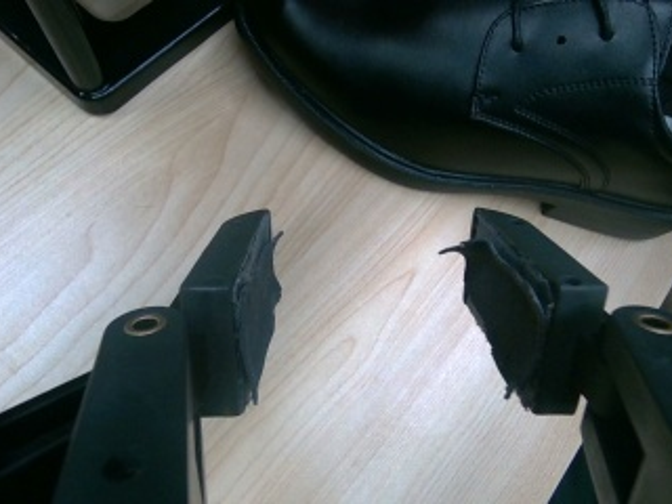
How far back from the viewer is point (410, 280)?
0.24 metres

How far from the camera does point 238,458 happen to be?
20.5 cm

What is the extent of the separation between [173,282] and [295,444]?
0.10 meters

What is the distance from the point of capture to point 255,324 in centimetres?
8.9

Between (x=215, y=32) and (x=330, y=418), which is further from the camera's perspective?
(x=215, y=32)

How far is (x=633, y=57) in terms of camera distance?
18.9 centimetres

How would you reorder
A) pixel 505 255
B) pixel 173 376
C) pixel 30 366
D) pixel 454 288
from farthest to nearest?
1. pixel 454 288
2. pixel 30 366
3. pixel 505 255
4. pixel 173 376

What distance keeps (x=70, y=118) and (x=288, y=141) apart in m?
0.11

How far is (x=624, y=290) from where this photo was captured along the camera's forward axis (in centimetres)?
26.4

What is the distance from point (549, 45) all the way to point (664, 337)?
171 millimetres

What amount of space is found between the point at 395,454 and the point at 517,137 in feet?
0.53

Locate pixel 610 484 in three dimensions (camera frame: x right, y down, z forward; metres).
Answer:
(0.041, 0.035, 0.068)

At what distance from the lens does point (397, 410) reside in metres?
0.22

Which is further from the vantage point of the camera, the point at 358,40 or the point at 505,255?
the point at 358,40

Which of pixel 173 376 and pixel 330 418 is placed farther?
pixel 330 418

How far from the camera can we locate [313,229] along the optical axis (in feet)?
0.79

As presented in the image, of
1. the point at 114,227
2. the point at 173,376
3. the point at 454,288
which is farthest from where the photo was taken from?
the point at 454,288

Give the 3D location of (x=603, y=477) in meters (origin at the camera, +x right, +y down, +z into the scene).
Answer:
(0.042, 0.035, 0.070)

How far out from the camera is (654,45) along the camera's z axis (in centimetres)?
18.6

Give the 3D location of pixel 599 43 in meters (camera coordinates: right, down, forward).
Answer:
(0.112, -0.089, 0.192)

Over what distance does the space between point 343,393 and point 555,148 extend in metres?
0.16

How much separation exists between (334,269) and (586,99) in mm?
140

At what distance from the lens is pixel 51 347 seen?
0.20 meters
